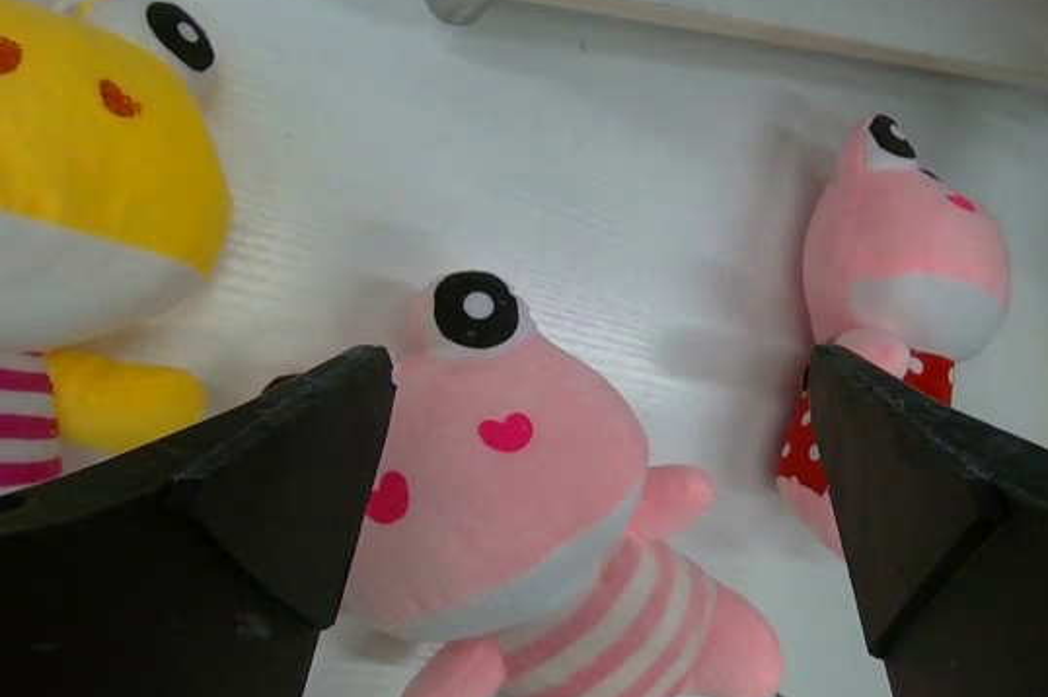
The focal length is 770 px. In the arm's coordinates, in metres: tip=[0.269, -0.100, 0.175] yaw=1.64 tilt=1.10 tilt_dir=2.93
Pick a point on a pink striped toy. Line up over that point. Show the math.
Pink striped toy: pixel (521, 511)
Spot straight below the gripper: (448, 368)
Gap right in the image ≈ 0.017 m
Gap up in the image ≈ -0.043 m
Image right, in the arm's axes = (cos(yaw), sin(yaw)) = (cos(1.64), sin(1.64)) = (-0.069, 0.998)
Image up, in the arm's axes = (-sin(yaw), cos(yaw)) = (-0.998, -0.069)
Move = gap right × image right + gap up × image up = 0.017 × (-0.069, 0.998) + (-0.043) × (-0.998, -0.069) = (0.042, 0.020) m
Target = tip + move = (0.269, -0.100) + (0.042, 0.020) = (0.311, -0.080) m
Distance to move = √(0.042² + 0.020²) = 0.047 m
Already lined up (within 0.02 m)? 0.047 ≥ 0.02, so no
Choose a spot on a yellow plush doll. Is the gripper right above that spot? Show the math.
Yellow plush doll: pixel (113, 193)
Spot straight below the gripper: (448, 368)
Gap right in the image ≈ -0.092 m
Gap up in the image ≈ 0.043 m
Image right, in the arm's axes = (cos(yaw), sin(yaw)) = (cos(1.64), sin(1.64)) = (-0.069, 0.998)
Image up, in the arm's axes = (-sin(yaw), cos(yaw)) = (-0.998, -0.069)
Move = gap right × image right + gap up × image up = -0.092 × (-0.069, 0.998) + 0.043 × (-0.998, -0.069) = (-0.037, -0.095) m
Target = tip + move = (0.269, -0.100) + (-0.037, -0.095) = (0.232, -0.195) m
Distance to move = √((-0.037)² + (-0.095)²) = 0.102 m
Lined up (within 0.02 m)? 0.102 ≥ 0.02, so no
